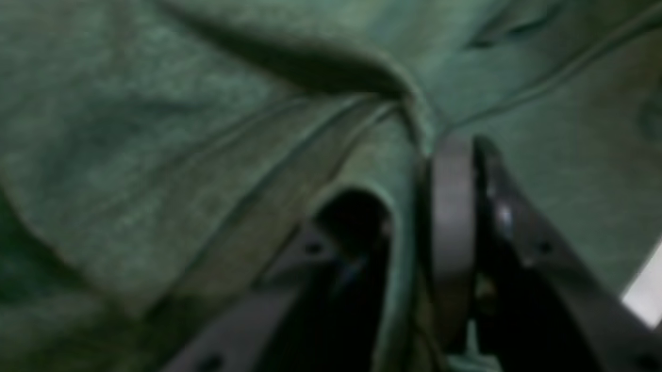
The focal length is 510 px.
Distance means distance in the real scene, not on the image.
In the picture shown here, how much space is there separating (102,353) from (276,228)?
0.168ft

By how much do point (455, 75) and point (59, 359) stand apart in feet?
0.46

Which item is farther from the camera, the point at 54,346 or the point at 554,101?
the point at 554,101

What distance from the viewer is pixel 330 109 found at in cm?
13.7

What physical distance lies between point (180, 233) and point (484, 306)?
0.260 feet

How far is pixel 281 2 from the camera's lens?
0.16 metres

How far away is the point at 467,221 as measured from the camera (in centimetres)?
9.4

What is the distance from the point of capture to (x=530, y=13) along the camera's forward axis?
0.568ft

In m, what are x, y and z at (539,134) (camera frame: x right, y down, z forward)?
(0.083, -0.021, 0.193)

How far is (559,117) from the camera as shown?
19.4 cm

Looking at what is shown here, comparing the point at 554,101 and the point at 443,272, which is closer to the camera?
the point at 443,272

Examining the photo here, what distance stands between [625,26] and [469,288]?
0.16 meters

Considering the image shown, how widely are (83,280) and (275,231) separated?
0.05m

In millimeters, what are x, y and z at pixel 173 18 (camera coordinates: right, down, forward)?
(-37, -41, 137)

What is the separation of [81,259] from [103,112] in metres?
0.04

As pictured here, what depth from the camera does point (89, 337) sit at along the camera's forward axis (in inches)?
5.43

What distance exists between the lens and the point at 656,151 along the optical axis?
20.8 cm

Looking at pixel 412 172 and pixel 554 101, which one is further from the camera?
pixel 554 101

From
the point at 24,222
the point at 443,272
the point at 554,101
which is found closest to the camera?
the point at 443,272

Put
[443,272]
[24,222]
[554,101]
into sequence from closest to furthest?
[443,272] → [24,222] → [554,101]

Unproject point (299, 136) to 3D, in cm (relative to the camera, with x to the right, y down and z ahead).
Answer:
(-0.7, -1.3, 13.7)

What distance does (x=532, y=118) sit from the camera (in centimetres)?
19.0

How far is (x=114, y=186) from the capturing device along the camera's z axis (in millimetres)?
138
